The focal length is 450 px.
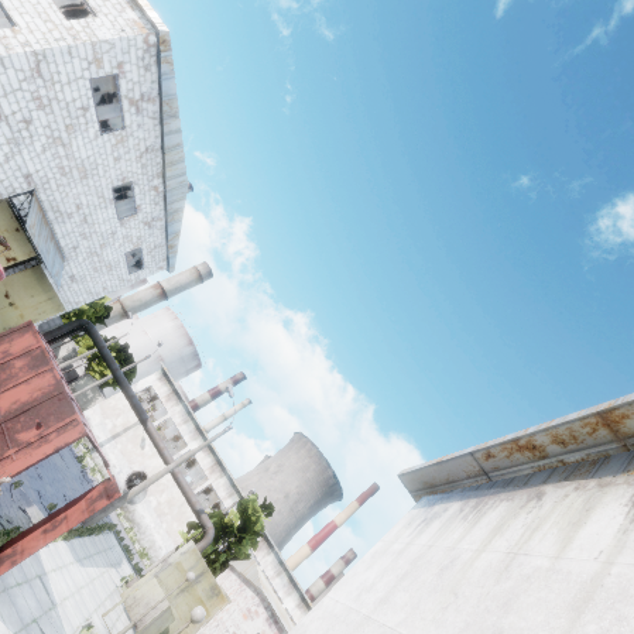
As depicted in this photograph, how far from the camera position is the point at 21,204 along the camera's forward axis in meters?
19.5

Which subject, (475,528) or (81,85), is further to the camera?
(81,85)

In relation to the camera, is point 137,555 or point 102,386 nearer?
point 137,555

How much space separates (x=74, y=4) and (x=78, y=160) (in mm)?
9040

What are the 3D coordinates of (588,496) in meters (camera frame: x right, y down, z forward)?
(3.27, 2.13, 5.33)

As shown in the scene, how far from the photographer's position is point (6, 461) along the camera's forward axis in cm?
1168

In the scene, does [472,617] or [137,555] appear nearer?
[472,617]

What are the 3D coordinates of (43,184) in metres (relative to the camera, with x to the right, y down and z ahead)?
(-11.53, -5.76, 19.88)

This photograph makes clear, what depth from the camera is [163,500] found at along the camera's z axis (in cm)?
4778

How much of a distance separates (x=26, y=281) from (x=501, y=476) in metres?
24.9

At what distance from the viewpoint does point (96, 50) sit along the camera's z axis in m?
15.8

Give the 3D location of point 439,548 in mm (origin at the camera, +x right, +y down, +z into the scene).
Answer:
(1897, 3462, 6983)

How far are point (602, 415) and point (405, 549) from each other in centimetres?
408

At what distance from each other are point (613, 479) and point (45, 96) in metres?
19.8

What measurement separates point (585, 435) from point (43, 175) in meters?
21.5

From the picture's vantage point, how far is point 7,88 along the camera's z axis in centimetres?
1540

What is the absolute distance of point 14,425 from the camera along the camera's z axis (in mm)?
12406

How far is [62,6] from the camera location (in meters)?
22.8

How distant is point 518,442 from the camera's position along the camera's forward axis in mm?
6940

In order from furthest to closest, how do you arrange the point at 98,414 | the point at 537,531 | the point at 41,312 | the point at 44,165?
1. the point at 98,414
2. the point at 41,312
3. the point at 44,165
4. the point at 537,531

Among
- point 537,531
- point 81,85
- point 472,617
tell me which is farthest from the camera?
point 81,85

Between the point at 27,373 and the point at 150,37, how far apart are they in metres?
12.4

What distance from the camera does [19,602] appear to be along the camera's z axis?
12.7 meters
